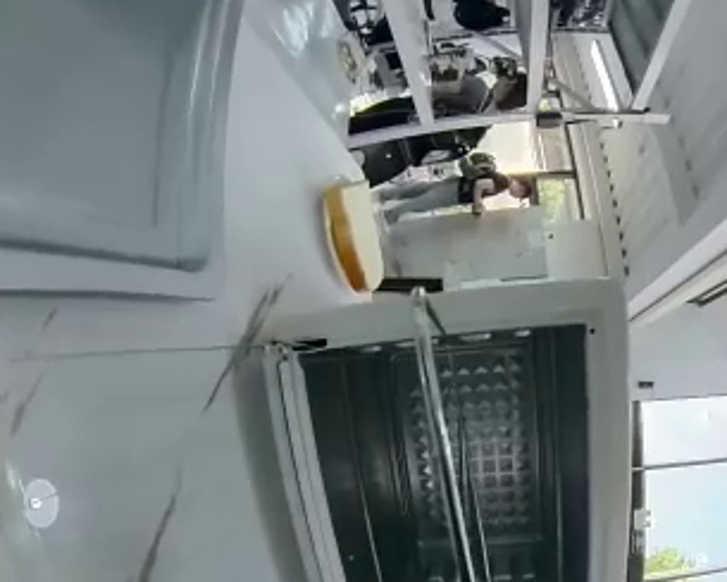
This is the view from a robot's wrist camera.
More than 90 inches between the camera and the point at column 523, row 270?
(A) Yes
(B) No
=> A
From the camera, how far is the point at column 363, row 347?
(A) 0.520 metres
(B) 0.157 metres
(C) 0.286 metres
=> C
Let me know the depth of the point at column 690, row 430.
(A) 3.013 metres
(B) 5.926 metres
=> A
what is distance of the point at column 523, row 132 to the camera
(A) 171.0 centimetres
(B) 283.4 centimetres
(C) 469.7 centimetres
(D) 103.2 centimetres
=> C
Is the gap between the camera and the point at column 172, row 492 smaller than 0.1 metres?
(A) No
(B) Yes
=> A
